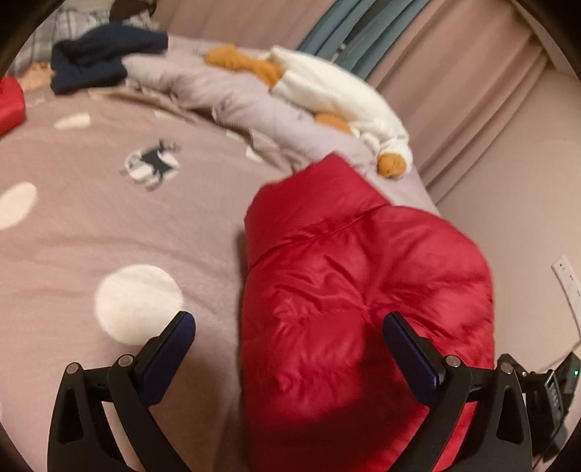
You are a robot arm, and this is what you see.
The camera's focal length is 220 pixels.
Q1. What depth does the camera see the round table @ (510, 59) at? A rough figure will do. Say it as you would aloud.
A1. not found

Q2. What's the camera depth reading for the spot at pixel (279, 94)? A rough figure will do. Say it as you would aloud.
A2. forty-five centimetres

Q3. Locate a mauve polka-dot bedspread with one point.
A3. (109, 225)

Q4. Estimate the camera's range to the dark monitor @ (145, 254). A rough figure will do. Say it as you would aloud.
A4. not in this picture

